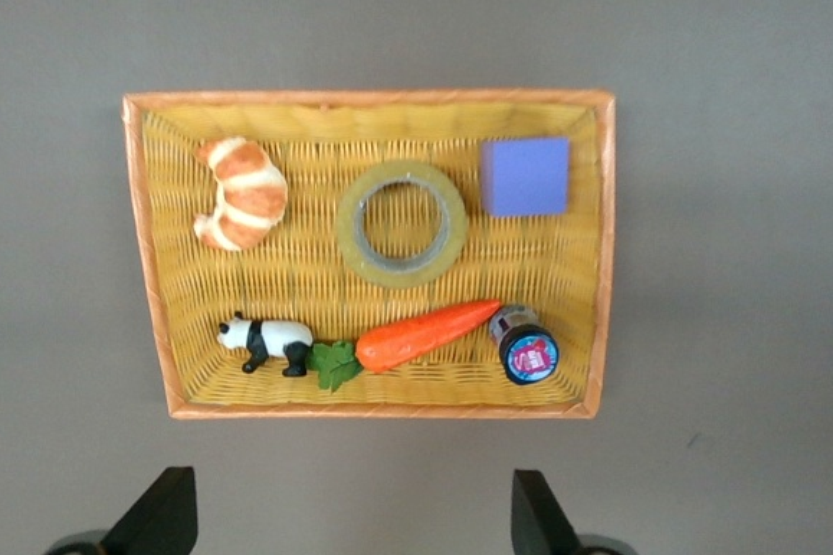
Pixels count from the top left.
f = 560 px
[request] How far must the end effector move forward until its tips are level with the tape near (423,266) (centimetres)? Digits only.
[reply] 32.7
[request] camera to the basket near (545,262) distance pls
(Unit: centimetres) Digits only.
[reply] 52.8
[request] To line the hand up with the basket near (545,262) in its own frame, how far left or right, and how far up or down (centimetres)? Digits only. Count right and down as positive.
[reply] (+15.8, -6.0)
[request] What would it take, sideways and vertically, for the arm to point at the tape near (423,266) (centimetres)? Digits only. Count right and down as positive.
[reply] (+4.0, -5.7)
